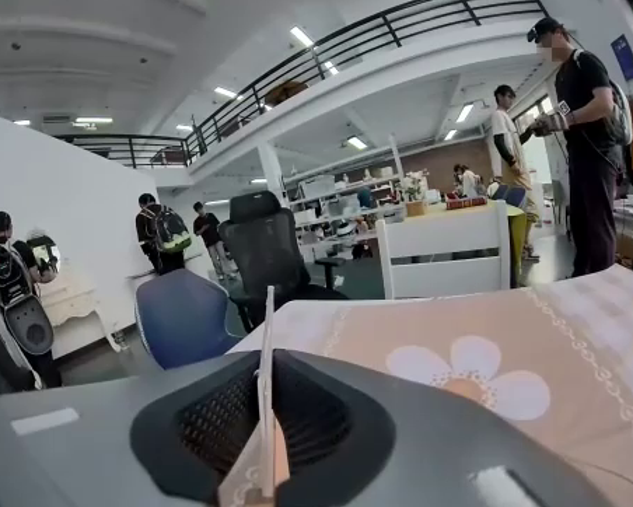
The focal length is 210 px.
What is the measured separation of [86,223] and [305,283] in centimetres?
259.1

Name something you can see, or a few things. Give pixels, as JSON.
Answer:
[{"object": "card", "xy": [268, 367]}]

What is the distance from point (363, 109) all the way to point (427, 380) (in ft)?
13.429

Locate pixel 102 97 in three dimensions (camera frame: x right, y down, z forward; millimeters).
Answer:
(-5662, -4449, 3106)

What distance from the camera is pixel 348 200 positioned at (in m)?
3.444

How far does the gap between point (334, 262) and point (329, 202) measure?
2369 millimetres

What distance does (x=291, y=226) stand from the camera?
1414 mm

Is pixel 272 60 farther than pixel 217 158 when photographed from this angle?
Yes

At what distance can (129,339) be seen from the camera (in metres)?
1.798

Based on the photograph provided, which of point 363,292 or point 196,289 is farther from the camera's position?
point 363,292

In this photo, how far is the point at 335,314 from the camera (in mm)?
396

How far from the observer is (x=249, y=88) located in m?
3.286

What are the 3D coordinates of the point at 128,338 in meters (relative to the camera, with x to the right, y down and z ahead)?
(-2.222, 1.076, 1.832)

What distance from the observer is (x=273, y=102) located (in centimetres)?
357.8

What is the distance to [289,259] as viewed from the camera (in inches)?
54.25

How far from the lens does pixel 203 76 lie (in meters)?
3.707

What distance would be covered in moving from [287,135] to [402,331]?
402.1 centimetres

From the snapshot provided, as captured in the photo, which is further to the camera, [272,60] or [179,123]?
[179,123]
